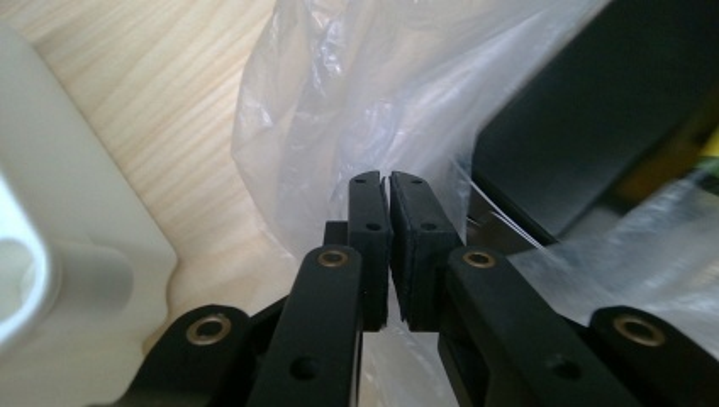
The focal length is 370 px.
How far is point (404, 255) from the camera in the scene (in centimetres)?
8.5

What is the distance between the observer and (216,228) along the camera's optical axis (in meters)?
0.148

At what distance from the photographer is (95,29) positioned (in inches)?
7.04

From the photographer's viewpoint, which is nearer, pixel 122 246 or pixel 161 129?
pixel 122 246

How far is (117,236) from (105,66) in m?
0.108

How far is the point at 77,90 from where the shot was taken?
17.0 centimetres

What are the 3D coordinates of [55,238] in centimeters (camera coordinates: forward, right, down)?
(7.1, -5.9, 0.7)

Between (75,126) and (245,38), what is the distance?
0.080 metres

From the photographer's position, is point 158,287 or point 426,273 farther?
point 158,287

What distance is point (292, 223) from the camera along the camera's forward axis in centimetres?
14.5

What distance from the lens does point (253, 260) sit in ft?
0.470

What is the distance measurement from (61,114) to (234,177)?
0.070 metres

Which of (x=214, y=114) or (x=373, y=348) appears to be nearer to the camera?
(x=373, y=348)

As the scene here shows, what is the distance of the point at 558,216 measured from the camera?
0.326ft

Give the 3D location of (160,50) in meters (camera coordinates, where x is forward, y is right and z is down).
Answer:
(0.172, -0.093, -0.072)

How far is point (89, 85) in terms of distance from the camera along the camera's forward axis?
0.170 m

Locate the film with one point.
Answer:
[338, 144]

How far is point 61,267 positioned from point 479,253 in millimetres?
81
